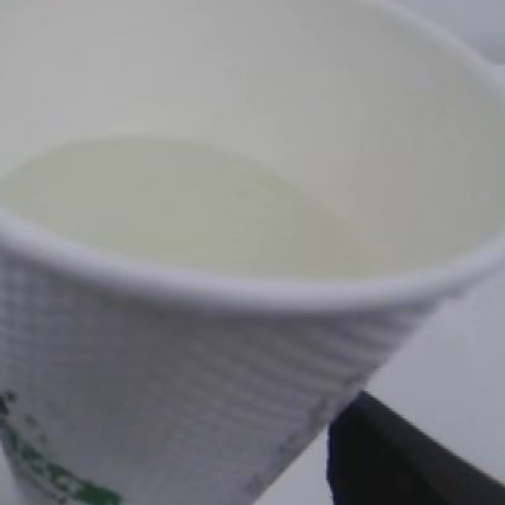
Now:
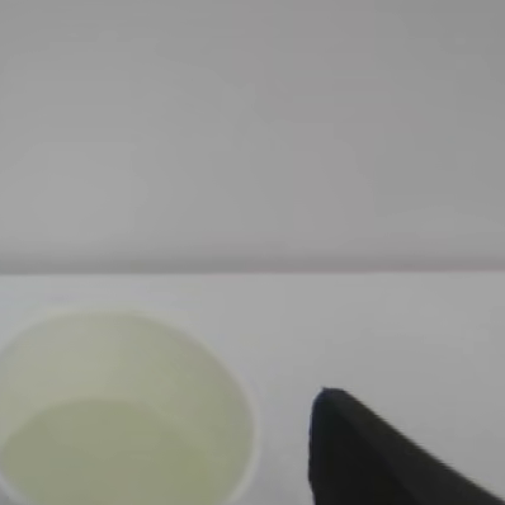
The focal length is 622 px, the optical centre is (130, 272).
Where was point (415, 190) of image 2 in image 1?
out of view
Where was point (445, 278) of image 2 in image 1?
out of view
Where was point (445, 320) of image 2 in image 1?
out of view
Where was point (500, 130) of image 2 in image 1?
out of view
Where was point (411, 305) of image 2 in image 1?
out of view
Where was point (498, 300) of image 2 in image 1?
out of view
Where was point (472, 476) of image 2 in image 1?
out of view
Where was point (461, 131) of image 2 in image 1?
out of view
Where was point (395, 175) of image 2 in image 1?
out of view
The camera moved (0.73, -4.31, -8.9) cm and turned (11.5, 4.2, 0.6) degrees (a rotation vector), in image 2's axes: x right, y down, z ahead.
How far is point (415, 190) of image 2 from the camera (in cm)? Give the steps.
In image 1: out of view, so can't triangulate
Estimated depth ≈ 50.5 cm
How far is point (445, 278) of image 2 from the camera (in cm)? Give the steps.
In image 1: out of view, so can't triangulate
Estimated depth ≈ 50.5 cm
